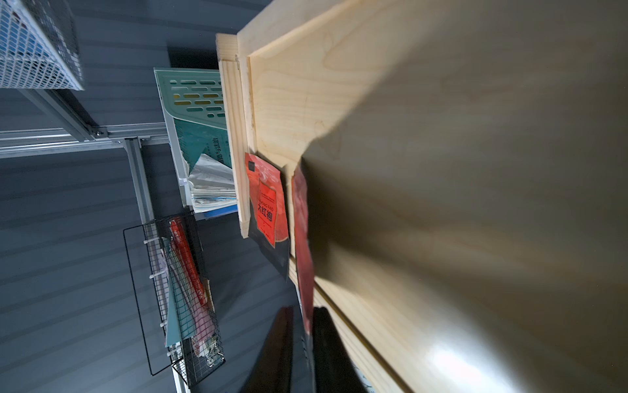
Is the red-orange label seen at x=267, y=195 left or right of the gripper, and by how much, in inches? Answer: Roughly 1.3 inches to the left.
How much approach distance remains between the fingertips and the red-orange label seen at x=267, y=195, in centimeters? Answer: Looks like 10.6 centimeters.
